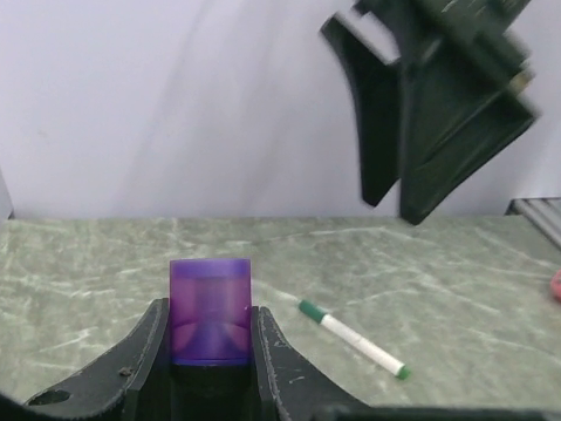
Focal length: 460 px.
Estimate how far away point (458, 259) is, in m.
0.549
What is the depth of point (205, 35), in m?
0.503
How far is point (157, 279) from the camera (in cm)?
50.3
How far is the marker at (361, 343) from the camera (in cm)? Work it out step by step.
Physical span ≈ 12.4 cm
Edges: (300, 301), (408, 376)
Span in pixels = √((408 - 300)² + (376 - 301)²) = 131 px
Depth = focal length · physical span / span in pixels = 460 · 12.4 / 131 = 43.5 cm
